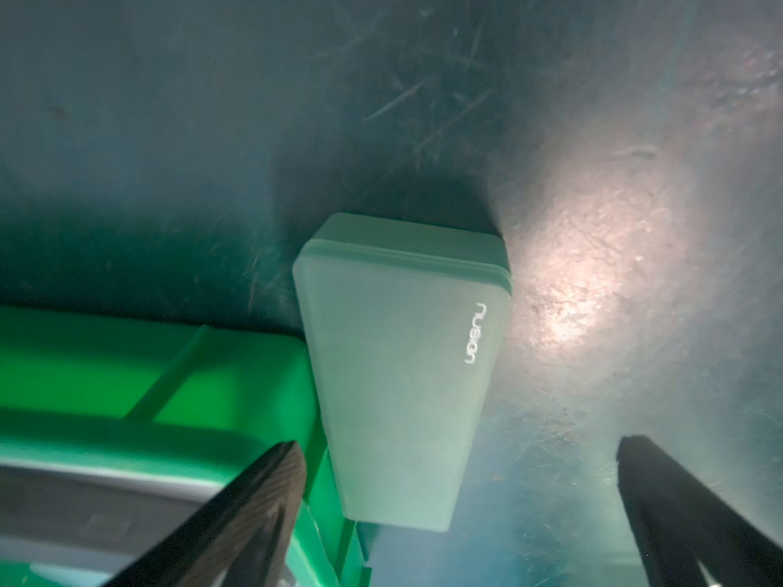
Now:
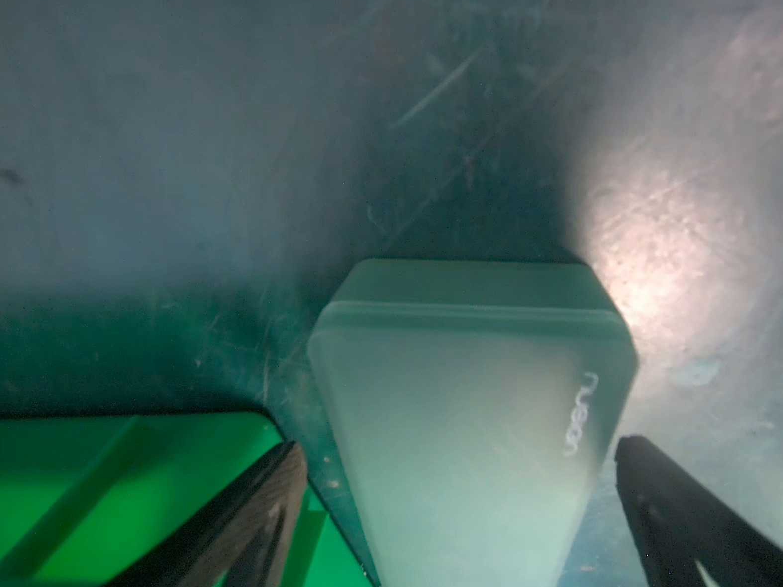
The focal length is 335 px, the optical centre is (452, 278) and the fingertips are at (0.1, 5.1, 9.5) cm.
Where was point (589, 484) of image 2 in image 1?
[484, 386]
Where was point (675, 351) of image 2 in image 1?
[560, 307]
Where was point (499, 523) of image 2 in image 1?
[421, 414]
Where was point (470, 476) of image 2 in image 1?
[402, 377]
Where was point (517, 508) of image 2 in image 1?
[435, 405]
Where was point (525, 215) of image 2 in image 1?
[455, 194]
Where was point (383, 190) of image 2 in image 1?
[354, 164]
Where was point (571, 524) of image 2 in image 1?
[473, 419]
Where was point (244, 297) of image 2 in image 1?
[241, 230]
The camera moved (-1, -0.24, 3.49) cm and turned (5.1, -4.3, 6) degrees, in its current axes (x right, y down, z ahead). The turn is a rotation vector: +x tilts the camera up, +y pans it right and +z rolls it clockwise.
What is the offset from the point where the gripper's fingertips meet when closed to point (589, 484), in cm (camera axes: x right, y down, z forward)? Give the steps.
In image 1: (484, 386)
Lens distortion: small
Without the rotation = (484, 386) rotated by (-5.1, 4.3, -6) degrees = (524, 416)
Disparity in y = 416 - 484 = -68 px
Pixels from centre = 416 - 278 = 138 px
Depth = (focal length · move down - pixels from centre · move ahead) / disparity = (335 · (-0.24) - 138 · 3.49) / (-68) = (-80.4 - 481.62) / (-68) = -562.02 / (-68) = 8.3 cm
Right of the camera ≈ 3.4 cm
Down from the camera ≈ 4.7 cm
From the fingertips = (right, down, depth) - fingertips = (3.4, 4.7, 8.3) - (0.1, 5.1, 9.5) = (3.3, -0.4, -1.2) cm
If I closed now, would that point be between the fingertips? maybe
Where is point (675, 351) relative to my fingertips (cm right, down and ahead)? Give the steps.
In image 1: (560, 307)
Lens distortion: small
Without the rotation = (560, 307) rotated by (-5.1, 4.3, -6) degrees = (594, 325)
Disparity in x = 594 - 675 = -81 px
Pixels from centre = 594 - 452 = 142 px
Depth = (focal length · move right - pixels from centre · move ahead) / disparity = (335 · (-1) - 142 · 3.49) / (-81) = (-335 - 495.58) / (-81) = -830.58 / (-81) = 10.3 cm
Right of the camera ≈ 6.9 cm
Down from the camera ≈ 2.1 cm
From the fingertips = (right, down, depth) - fingertips = (6.9, 2.1, 10.3) - (0.1, 5.1, 9.5) = (6.8, -3.0, 0.8) cm
If I closed now, would that point be between the fingertips? no
